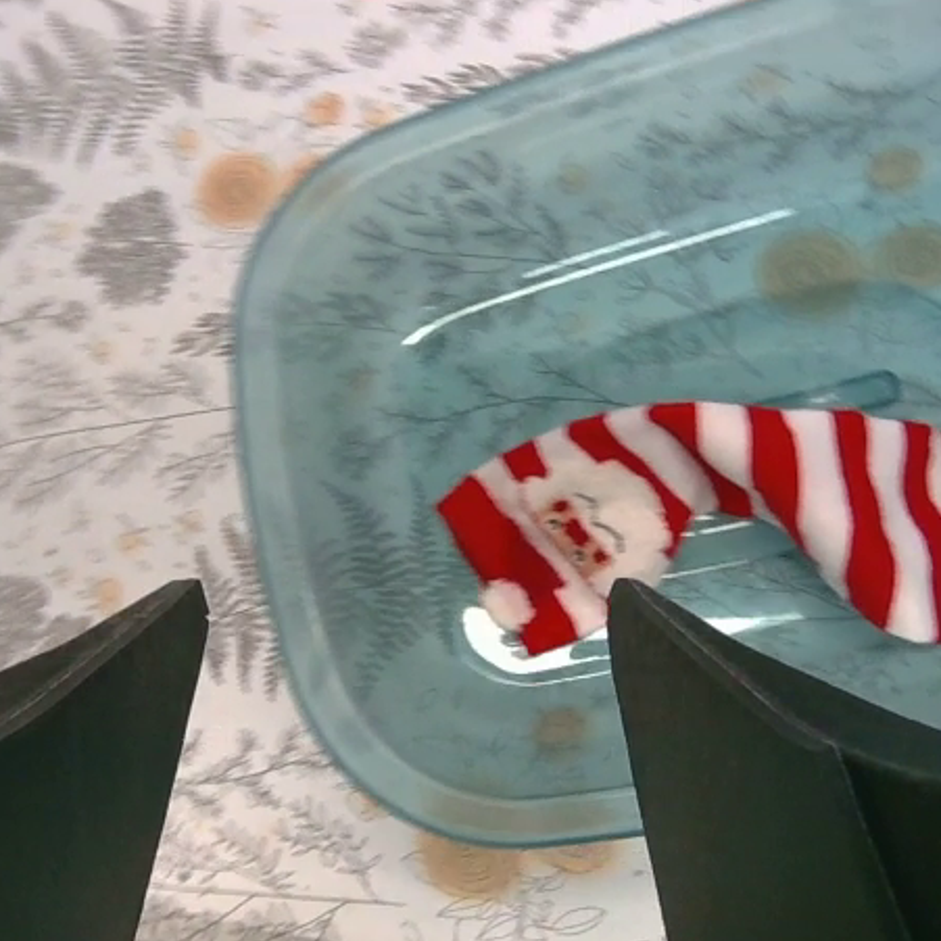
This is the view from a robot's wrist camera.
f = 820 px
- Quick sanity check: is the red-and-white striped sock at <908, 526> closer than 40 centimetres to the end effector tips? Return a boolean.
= true
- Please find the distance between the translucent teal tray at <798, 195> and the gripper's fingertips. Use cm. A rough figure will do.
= 28
